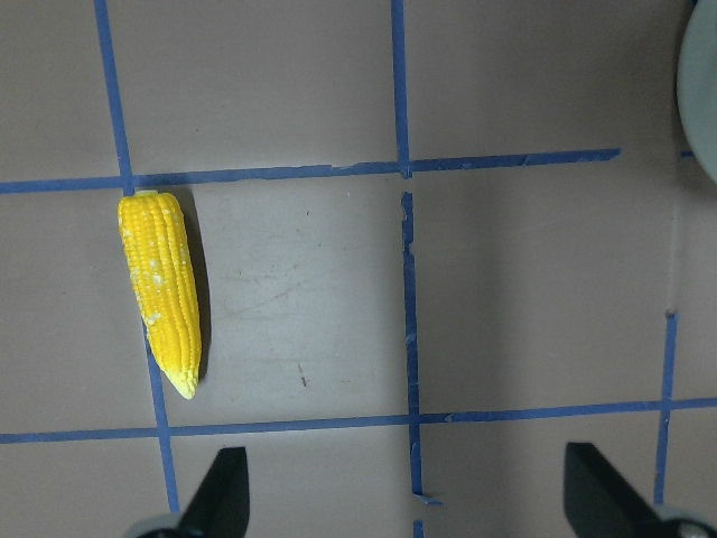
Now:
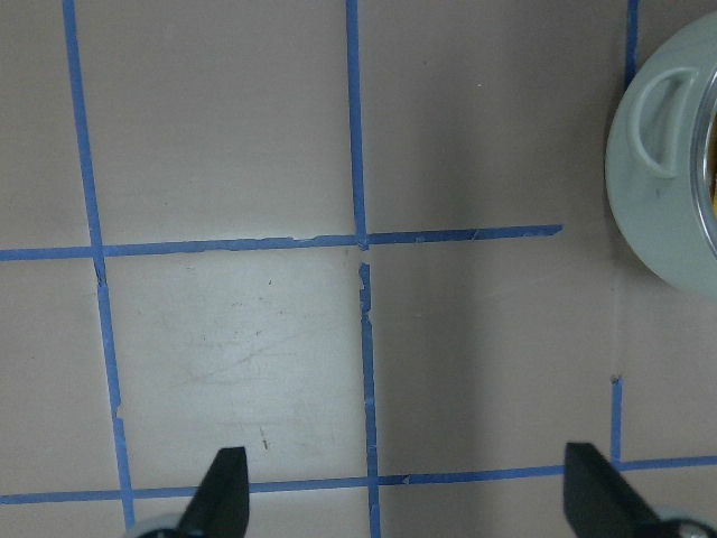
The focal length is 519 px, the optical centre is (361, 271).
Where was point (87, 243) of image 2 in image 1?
[116, 173]
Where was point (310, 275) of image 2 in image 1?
[350, 205]
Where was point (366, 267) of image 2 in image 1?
[409, 196]
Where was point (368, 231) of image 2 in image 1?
[411, 158]
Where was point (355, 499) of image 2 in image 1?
[395, 437]
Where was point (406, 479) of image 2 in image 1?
[448, 417]
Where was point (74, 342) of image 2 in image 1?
[106, 277]
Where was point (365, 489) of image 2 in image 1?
[406, 427]
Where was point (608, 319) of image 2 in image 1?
[666, 251]
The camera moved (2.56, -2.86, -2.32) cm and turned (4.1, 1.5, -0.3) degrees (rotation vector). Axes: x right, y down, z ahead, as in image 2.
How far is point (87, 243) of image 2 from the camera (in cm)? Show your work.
Match in image 1: (116, 173)
Lens distortion: small
Corrected for the turn = (116, 173) rotated by (-4.1, -1.5, 0.3) degrees = (102, 209)
Shift in y = 209 - 243 = -34 px
Pixels from centre = 209 - 271 = -62 px
Depth = (focal length · move down - pixels from centre · move ahead) / shift = (519 · (-2.86) - (-62) · (-2.32)) / (-34) = (-1484.34 - 143.84) / (-34) = -1628.18 / (-34) = 47.9 cm
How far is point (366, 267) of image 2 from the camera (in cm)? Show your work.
Match in image 1: (409, 196)
Lens distortion: small
Corrected for the turn = (409, 196) rotated by (-4.1, -1.5, 0.3) degrees = (395, 234)
Shift in y = 234 - 267 = -33 px
Pixels from centre = 234 - 271 = -37 px
Depth = (focal length · move down - pixels from centre · move ahead) / shift = (519 · (-2.86) - (-37) · (-2.32)) / (-33) = (-1484.34 - 85.84) / (-33) = -1570.18 / (-33) = 47.6 cm
